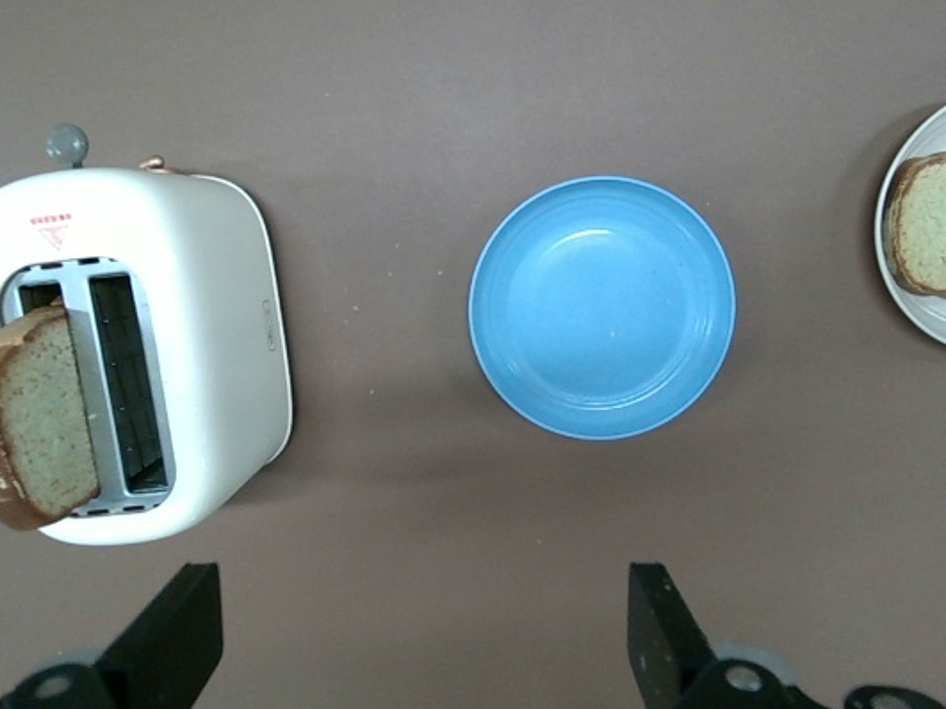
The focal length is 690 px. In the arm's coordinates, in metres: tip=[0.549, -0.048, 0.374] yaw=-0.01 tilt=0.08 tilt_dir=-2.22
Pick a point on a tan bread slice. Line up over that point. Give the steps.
Tan bread slice: pixel (24, 424)
Spot straight below the gripper: (481, 322)
Offset right in the image ≈ -0.223 m
Offset up in the image ≈ -0.016 m
Image right, in the arm's axes = (cos(yaw), sin(yaw)) = (cos(-0.01), sin(-0.01)) = (1.000, -0.010)
Image up, in the arm's axes = (-sin(yaw), cos(yaw)) = (0.010, 1.000)
Move = offset right × image right + offset up × image up = -0.223 × (1.000, -0.010) + (-0.016) × (0.010, 1.000) = (-0.223, -0.014) m
Goal = tip + move = (0.549, -0.048) + (-0.223, -0.014) = (0.326, -0.062) m
Length of the move = √((-0.223)² + (-0.014)²) = 0.223 m
Lined up before the move (within 0.02 m)? 0.223 ≥ 0.02, so no
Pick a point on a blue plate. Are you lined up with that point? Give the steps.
Blue plate: pixel (601, 298)
Spot straight below the gripper: (481, 322)
Offset right in the image ≈ 0.092 m
Offset up in the image ≈ 0.016 m
Image right, in the arm's axes = (cos(yaw), sin(yaw)) = (cos(-0.01), sin(-0.01)) = (1.000, -0.010)
Image up, in the arm's axes = (-sin(yaw), cos(yaw)) = (0.010, 1.000)
Move = offset right × image right + offset up × image up = 0.092 × (1.000, -0.010) + 0.016 × (0.010, 1.000) = (0.092, 0.015) m
Goal = tip + move = (0.549, -0.048) + (0.092, 0.015) = (0.641, -0.033) m
Length of the move = √(0.092² + 0.015²) = 0.093 m
Lined up (within 0.02 m)? 0.093 ≥ 0.02, so no
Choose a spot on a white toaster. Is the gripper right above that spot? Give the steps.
White toaster: pixel (154, 255)
Spot straight below the gripper: (481, 322)
Offset right in the image ≈ -0.179 m
Offset up in the image ≈ 0.063 m
Image right, in the arm's axes = (cos(yaw), sin(yaw)) = (cos(-0.01), sin(-0.01)) = (1.000, -0.010)
Image up, in the arm's axes = (-sin(yaw), cos(yaw)) = (0.010, 1.000)
Move = offset right × image right + offset up × image up = -0.179 × (1.000, -0.010) + 0.063 × (0.010, 1.000) = (-0.178, 0.065) m
Goal = tip + move = (0.549, -0.048) + (-0.178, 0.065) = (0.371, 0.017) m
Length of the move = √((-0.178)² + 0.065²) = 0.189 m
Lined up (within 0.02 m)? 0.189 ≥ 0.02, so no
